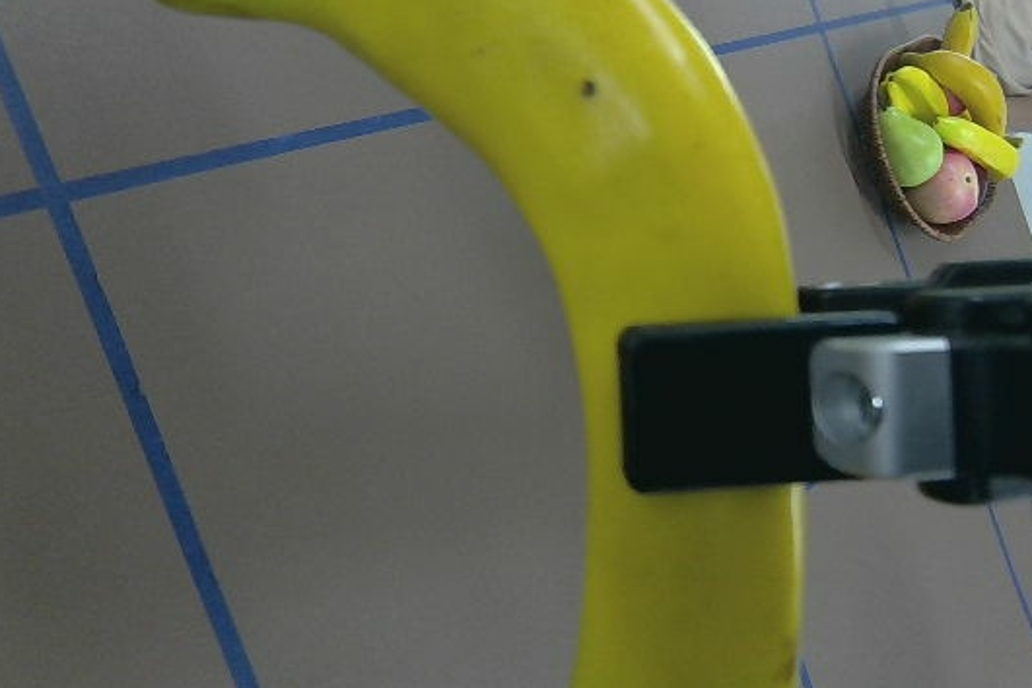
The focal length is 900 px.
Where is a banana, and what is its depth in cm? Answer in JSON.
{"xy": [970, 80], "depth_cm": 100.6}
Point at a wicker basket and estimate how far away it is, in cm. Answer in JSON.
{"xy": [875, 100], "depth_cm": 97.0}
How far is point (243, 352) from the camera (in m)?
0.48
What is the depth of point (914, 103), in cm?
99.3
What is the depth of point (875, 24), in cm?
109.7
